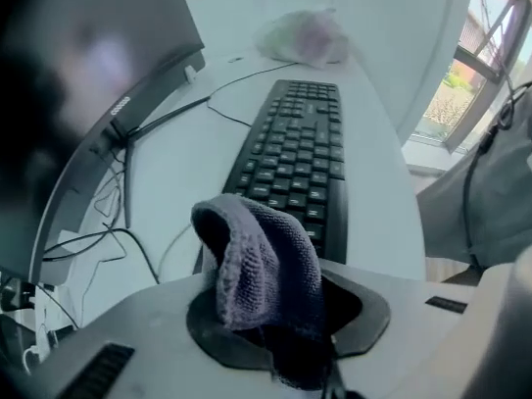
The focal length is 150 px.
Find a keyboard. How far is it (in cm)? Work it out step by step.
Location: (287, 167)
Edge pixels: (232, 169), (344, 172)
Span in pixels = √((344 - 232)² + (172 - 169)²) = 112 px
Physical span ≈ 12.4 cm
Distance from the camera = focal length · physical span / span in pixels = 150 · 12.4 / 112 = 16.6 cm
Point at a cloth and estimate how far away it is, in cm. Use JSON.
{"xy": [264, 258], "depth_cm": 7.2}
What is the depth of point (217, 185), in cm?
17.9
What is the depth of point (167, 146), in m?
0.23
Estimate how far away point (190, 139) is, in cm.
23.4
